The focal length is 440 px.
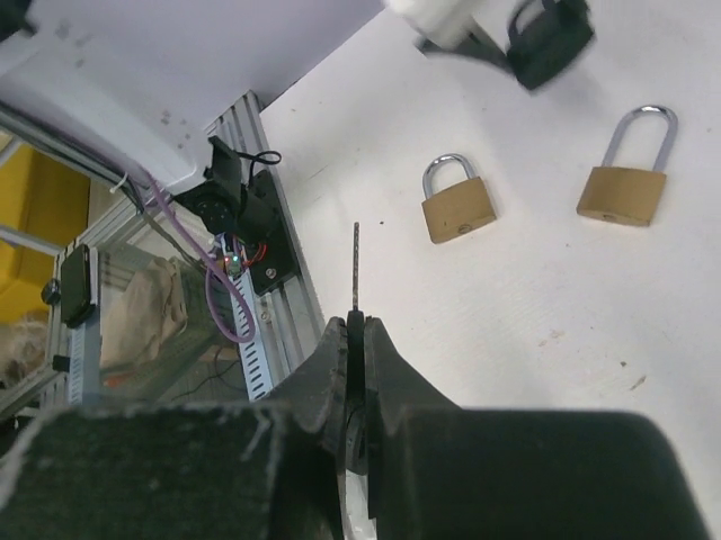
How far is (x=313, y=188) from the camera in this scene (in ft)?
1.941

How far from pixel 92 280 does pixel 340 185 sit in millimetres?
539

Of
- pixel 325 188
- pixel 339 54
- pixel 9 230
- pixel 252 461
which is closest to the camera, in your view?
pixel 252 461

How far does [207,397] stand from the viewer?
2.949ft

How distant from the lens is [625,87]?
412mm

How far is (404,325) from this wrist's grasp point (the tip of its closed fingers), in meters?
0.300

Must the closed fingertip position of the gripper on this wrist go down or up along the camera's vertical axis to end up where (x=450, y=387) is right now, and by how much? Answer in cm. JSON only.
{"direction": "down", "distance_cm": 8.6}

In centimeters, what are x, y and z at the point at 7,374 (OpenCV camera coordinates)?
(-180.6, 51.4, 220.7)

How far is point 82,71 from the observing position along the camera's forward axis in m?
0.357

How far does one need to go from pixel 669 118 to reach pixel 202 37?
649 millimetres

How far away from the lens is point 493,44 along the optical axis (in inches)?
12.67

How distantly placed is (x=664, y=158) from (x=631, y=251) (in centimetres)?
8.9

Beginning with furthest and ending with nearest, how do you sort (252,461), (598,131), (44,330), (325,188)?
(44,330)
(325,188)
(598,131)
(252,461)

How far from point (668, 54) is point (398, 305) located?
34.6 cm

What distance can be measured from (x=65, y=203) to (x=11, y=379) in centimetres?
105.0

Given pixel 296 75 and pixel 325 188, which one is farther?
pixel 296 75

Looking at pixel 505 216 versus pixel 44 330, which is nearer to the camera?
pixel 505 216

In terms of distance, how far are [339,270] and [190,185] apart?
0.189 metres

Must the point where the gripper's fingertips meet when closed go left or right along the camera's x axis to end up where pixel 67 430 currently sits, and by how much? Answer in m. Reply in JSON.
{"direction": "left", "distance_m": 0.021}

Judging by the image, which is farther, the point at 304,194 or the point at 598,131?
the point at 304,194

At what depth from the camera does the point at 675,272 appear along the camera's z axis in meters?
0.337

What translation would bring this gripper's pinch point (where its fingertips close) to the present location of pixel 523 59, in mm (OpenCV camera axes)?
(121, -177, 174)

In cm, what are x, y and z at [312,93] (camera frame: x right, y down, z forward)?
(-7.6, -27.6, 67.3)

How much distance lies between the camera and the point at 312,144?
62.7 cm

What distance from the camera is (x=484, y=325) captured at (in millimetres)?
401

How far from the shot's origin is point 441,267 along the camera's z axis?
0.446 meters

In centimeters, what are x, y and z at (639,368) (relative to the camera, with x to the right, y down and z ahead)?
(20.9, 7.2, 32.7)
